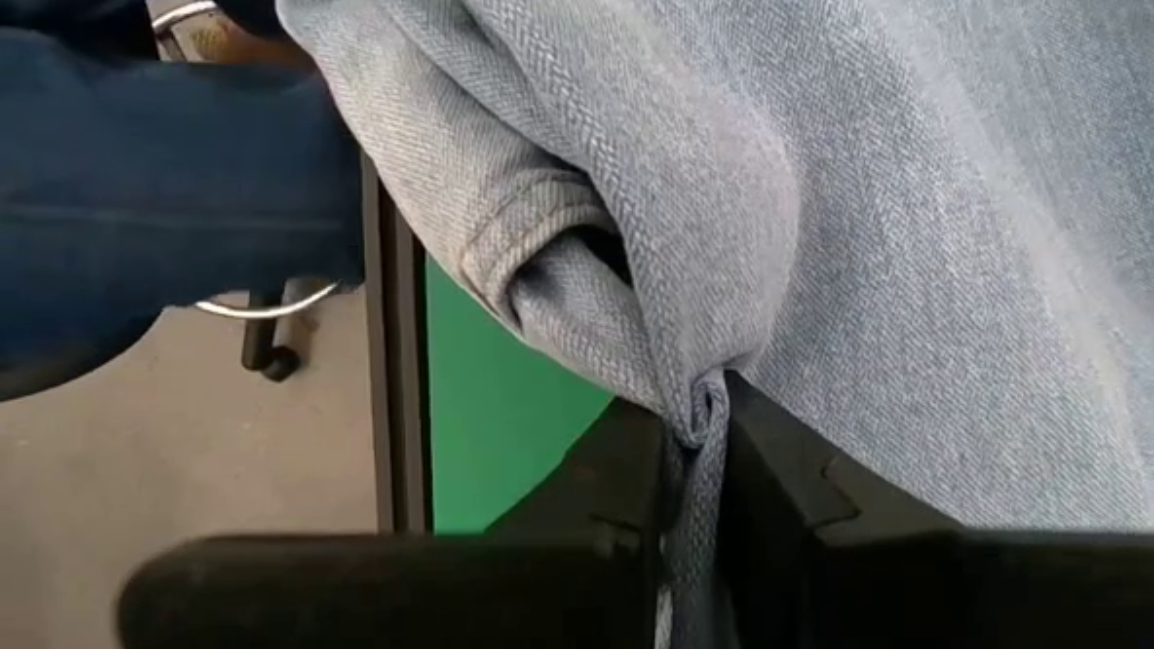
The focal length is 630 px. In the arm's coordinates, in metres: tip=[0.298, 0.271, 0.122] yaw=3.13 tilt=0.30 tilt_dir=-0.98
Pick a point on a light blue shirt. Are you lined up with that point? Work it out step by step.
Light blue shirt: pixel (671, 390)
Where the gripper would land: (707, 325)
Gap right in the picture: about -0.001 m
Gap up in the picture: about 0.008 m, ignoring height (the point only appears below the landing spot because of the viewpoint)
Picture right, in the arm's axes = (cos(yaw), sin(yaw)) = (cos(3.13), sin(3.13)) = (-1.000, 0.012)
Picture up, in the arm's axes = (-sin(yaw), cos(yaw)) = (-0.012, -1.000)
Move = gap right * picture right + gap up * picture up = -0.001 * (-1.000, 0.012) + 0.008 * (-0.012, -1.000) = (0.001, -0.008) m
New position = tip + move = (0.298, 0.271) + (0.001, -0.008) = (0.299, 0.263) m
Length of the move = sqrt(0.001^2 + (-0.008)^2) = 0.008 m
Lined up (within 0.02 m)? 0.008 < 0.02, so yes
